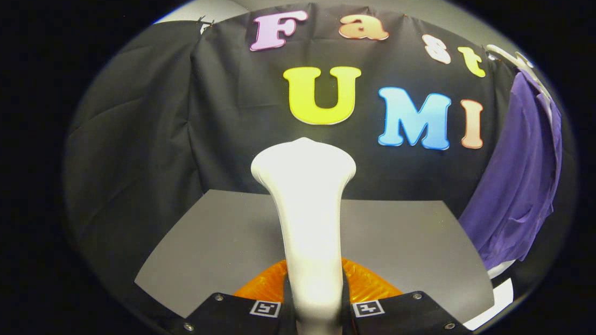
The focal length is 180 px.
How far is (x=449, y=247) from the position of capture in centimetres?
17.0

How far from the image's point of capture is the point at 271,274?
10.3 cm

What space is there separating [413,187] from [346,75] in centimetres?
68.4

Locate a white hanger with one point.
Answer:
(517, 61)

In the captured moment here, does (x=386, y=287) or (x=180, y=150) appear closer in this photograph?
(x=386, y=287)

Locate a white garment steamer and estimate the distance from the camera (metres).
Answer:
(306,210), 0.121 metres

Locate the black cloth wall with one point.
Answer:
(145,134)

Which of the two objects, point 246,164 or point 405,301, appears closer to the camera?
point 405,301

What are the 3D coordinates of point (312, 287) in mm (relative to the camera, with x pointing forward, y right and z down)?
(86, 7, 85)

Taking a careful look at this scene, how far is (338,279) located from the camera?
9.0cm

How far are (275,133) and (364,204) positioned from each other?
0.53 meters

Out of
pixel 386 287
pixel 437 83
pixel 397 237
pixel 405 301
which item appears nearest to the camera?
pixel 405 301

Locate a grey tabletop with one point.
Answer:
(225, 237)

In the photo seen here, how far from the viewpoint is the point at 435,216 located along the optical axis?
24.5 centimetres

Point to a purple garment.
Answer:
(517, 183)

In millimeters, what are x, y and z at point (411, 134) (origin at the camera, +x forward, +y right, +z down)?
(658, 497, -186)

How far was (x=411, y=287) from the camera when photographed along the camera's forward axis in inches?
5.08

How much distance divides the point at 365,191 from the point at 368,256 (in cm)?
65.0

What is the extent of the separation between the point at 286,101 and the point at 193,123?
0.42 m

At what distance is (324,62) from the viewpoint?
63.8 centimetres

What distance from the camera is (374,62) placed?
0.59 meters

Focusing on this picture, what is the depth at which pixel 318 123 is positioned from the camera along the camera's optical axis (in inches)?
28.87
